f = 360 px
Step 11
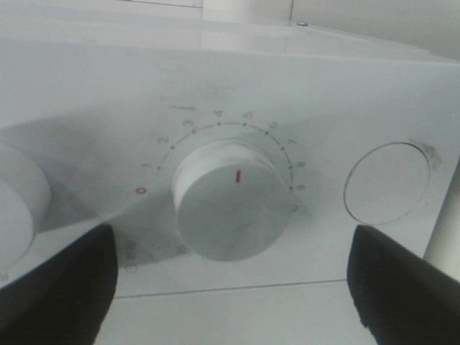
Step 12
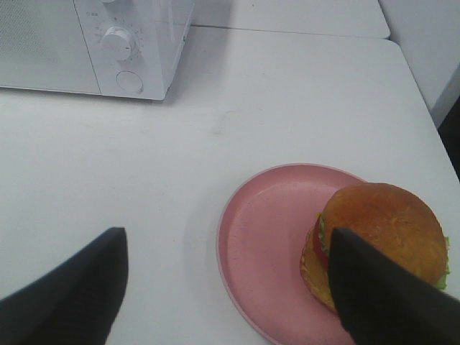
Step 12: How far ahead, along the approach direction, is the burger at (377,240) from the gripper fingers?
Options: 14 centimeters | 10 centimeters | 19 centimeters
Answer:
14 centimeters
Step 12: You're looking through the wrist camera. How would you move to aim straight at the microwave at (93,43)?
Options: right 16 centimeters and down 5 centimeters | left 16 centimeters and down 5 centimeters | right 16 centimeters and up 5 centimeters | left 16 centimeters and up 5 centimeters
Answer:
left 16 centimeters and up 5 centimeters
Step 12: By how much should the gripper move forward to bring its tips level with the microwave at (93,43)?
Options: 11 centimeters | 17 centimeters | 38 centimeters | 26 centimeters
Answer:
38 centimeters
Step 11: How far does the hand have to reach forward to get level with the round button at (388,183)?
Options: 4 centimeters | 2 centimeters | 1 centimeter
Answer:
2 centimeters
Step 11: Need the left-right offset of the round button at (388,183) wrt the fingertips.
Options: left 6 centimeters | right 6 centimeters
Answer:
right 6 centimeters
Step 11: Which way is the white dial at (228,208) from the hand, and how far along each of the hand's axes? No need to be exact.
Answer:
Left 0 centimeters, up 2 centimeters and back 1 centimeter.
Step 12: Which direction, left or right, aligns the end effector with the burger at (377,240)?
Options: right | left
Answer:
right
